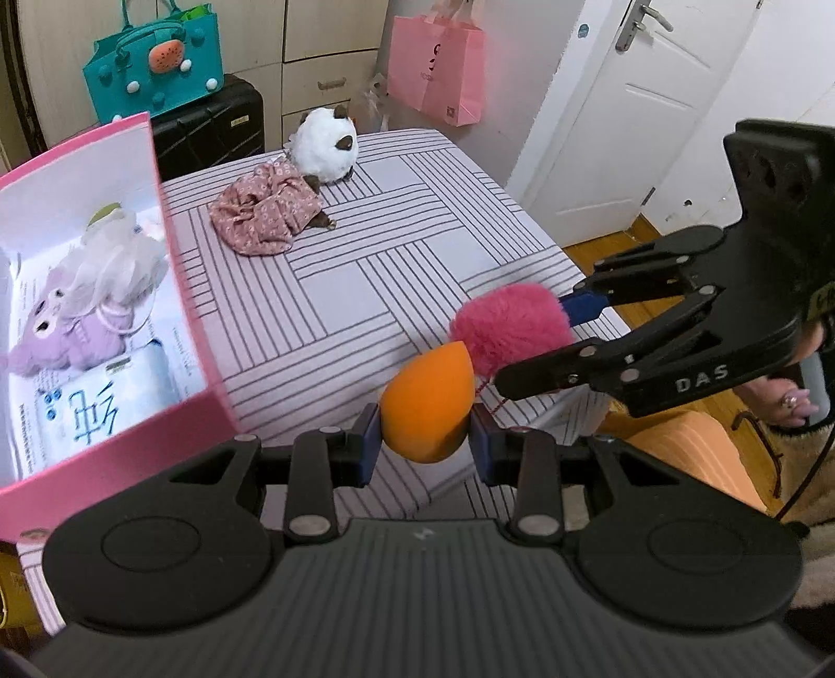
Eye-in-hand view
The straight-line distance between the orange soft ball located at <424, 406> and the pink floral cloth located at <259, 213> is 0.24 metres.
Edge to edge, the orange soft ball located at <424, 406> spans 0.04 metres.
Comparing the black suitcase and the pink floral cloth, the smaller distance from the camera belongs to the pink floral cloth.
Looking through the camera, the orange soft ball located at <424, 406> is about 0.14 metres away.
